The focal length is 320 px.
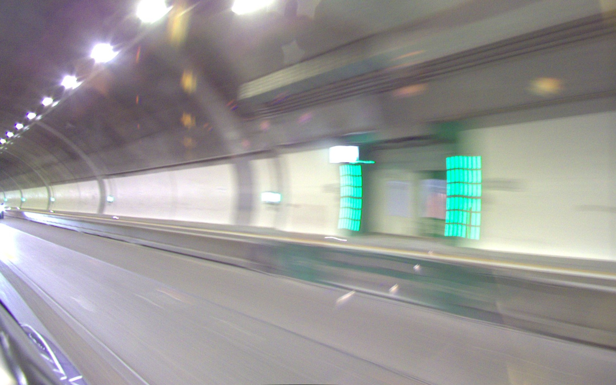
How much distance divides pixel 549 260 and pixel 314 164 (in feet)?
24.0

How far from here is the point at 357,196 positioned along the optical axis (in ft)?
34.6

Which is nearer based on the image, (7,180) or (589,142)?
(589,142)

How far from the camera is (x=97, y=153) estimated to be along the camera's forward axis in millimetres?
24939

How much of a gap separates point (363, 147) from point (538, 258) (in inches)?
220

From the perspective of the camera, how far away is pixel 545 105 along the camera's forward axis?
7.00 meters

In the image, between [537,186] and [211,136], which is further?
[211,136]

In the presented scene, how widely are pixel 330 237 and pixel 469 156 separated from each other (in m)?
4.71

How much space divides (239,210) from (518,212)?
11295mm

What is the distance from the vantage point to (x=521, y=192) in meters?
7.58

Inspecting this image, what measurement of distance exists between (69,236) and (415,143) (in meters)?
13.7

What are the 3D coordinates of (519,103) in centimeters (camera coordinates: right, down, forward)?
(491, -194, 727)

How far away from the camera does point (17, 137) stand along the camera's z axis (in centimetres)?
2969

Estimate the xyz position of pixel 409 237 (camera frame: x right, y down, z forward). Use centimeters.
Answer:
(340, 143, 1022)

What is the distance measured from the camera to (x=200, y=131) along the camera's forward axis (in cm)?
1565

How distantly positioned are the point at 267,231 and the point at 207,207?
6.19 metres

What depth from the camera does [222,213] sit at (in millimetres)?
16216

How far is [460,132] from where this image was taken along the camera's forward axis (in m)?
8.30

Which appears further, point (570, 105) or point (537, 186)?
point (537, 186)

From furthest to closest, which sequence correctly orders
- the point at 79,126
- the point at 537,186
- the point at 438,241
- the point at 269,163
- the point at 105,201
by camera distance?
the point at 105,201, the point at 79,126, the point at 269,163, the point at 438,241, the point at 537,186

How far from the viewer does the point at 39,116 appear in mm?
22848

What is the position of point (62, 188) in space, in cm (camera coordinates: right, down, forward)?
(-2788, -34, 3701)

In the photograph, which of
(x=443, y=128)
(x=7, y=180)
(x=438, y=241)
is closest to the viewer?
(x=443, y=128)
